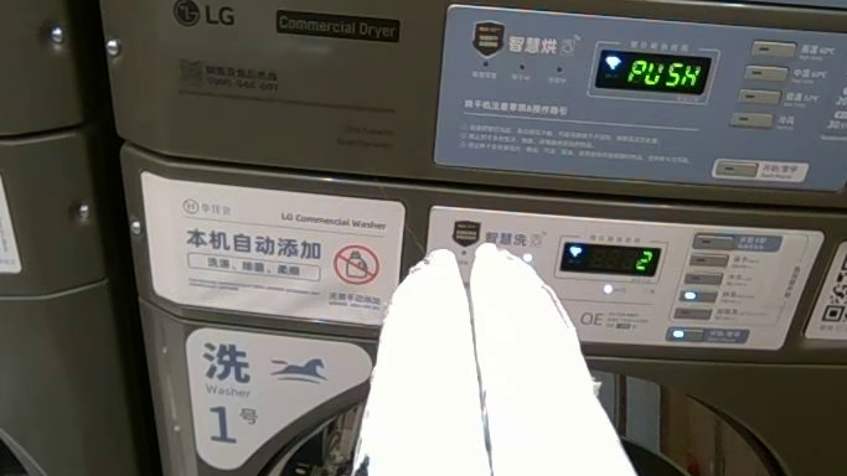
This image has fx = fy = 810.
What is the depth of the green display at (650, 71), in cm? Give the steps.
True span ≈ 7.1 cm
Edge pixels: (596, 68), (709, 76)
Apparent span = √((709 − 596)² + (76 − 68)²) = 113 px
Depth = focal length × true span / apparent span = 810 × 7.1 / 113 = 50.9 cm
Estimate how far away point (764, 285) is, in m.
0.589
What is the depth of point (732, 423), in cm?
67.6
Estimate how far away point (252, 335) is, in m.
0.628
